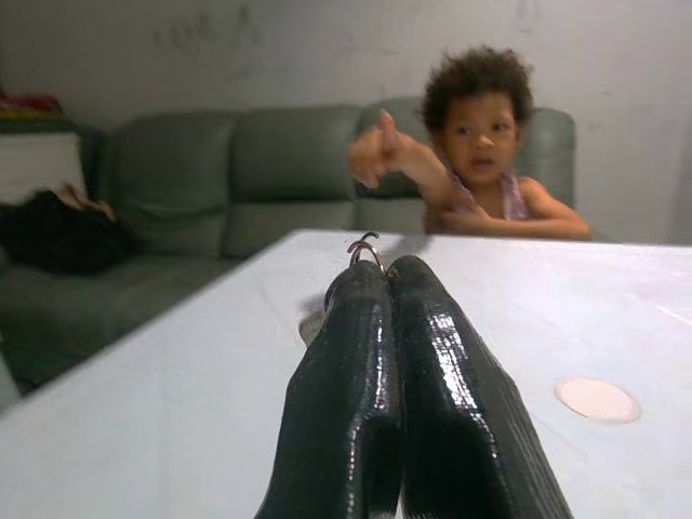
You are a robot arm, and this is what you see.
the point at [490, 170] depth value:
80.8 centimeters
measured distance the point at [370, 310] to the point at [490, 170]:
80.0 centimeters
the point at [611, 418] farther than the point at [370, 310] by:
20.0 centimeters
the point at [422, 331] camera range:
6.8 centimeters
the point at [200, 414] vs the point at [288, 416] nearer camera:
the point at [288, 416]
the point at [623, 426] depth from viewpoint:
26.4 centimeters
